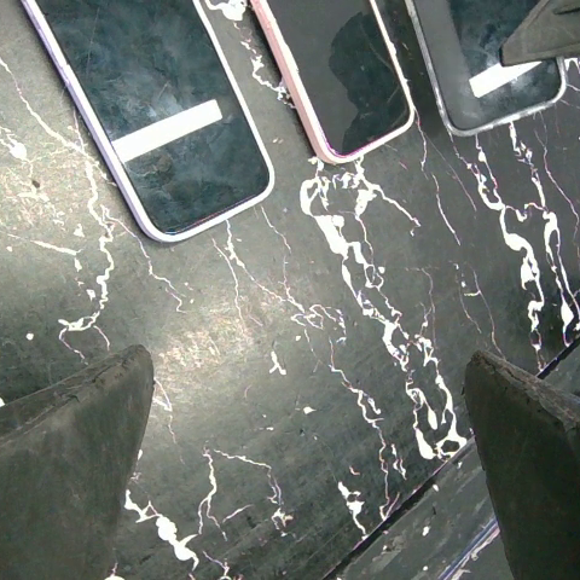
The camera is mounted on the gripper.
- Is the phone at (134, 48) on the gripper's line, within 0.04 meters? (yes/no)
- No
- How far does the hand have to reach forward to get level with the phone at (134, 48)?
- 15.9 centimeters
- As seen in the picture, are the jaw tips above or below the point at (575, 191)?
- Below
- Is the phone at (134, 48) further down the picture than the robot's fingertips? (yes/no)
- No
